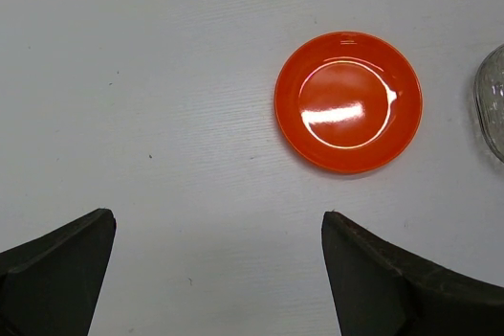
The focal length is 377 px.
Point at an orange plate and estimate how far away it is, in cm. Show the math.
Pixel: (348, 102)
Edges: (297, 50), (399, 153)
Size in pixels = √((399 − 297)² + (153 − 50)²) = 145 px
True size ≈ 14.9 cm
Distance = focal length × true size / size in pixels = 377 × 14.9 / 145 = 38.7 cm
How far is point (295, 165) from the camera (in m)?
0.40
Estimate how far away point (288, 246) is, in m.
0.39
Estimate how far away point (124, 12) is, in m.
0.43
